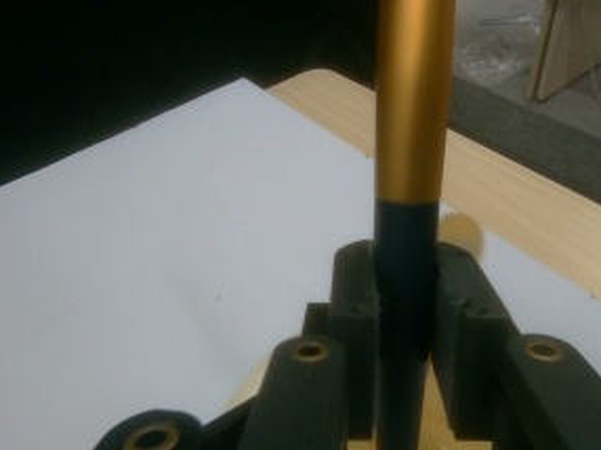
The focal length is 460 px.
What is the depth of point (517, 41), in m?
1.87
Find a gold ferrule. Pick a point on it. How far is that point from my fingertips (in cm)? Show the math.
Where the fingertips would meet: at (392, 274), depth ~ 11.2 cm
Gold ferrule: at (417, 17), depth ~ 7.3 cm
Ahead = object depth - fingertip depth = 7.3 - 11.2 = -3.9 cm
Right of the fingertips ~ 0.1 cm
Down from the fingertips ~ -4.3 cm
Straight-line distance = sqrt(ahead**2 + right**2 + down**2) = sqrt((-3.9)**2 + 0.1**2 + (-4.3)**2) = 5.8 cm
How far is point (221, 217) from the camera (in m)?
0.34
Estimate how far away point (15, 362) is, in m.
0.27
